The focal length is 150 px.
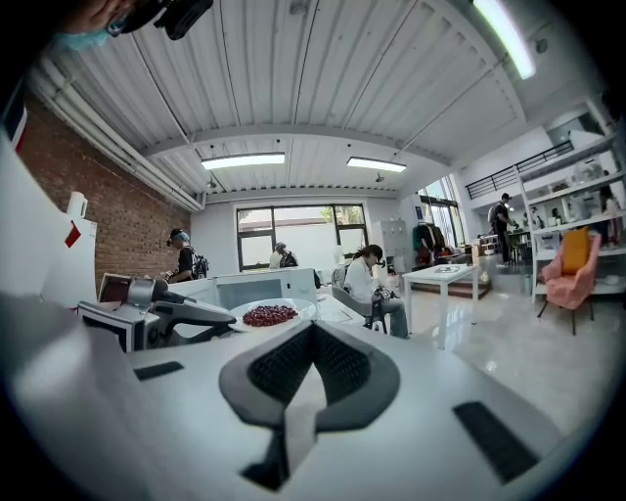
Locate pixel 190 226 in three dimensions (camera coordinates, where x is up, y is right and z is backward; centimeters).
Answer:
(35.7, -235.0, -229.4)

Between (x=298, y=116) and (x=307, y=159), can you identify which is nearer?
(x=298, y=116)

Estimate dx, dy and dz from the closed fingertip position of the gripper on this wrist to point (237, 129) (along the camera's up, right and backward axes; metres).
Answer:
(1.223, -0.776, -1.056)

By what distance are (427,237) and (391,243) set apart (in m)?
0.882

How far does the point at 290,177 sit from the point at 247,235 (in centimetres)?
132.8

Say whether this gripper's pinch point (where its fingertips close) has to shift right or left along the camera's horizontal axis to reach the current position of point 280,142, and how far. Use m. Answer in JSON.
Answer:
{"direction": "left", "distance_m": 0.400}

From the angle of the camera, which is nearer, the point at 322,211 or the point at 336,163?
the point at 336,163

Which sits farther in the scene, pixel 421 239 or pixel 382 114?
pixel 421 239

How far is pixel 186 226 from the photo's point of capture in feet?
7.120

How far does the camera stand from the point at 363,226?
2970 millimetres

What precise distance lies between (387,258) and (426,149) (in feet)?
6.031

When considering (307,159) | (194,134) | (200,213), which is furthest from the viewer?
(200,213)

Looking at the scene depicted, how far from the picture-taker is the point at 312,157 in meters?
1.851

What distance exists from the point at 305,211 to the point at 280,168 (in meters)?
1.034

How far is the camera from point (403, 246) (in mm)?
2518

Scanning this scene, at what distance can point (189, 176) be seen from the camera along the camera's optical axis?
5.667 feet

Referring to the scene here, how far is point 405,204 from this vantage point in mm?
2880

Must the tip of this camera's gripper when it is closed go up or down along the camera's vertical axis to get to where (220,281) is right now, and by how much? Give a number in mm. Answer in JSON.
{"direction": "down", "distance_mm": 70}

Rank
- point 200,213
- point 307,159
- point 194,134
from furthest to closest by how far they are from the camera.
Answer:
point 200,213
point 307,159
point 194,134

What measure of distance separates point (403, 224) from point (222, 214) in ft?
11.217

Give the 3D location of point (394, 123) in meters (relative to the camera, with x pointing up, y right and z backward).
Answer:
(1.354, 0.888, -1.245)

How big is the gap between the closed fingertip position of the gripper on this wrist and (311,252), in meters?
2.704

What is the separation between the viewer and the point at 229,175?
6.466 ft

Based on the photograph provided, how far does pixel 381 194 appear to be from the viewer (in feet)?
9.435

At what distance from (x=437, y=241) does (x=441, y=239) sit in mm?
163

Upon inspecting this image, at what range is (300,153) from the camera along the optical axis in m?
1.743

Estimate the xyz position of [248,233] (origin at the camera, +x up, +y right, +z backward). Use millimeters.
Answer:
(230, -1252, -2669)
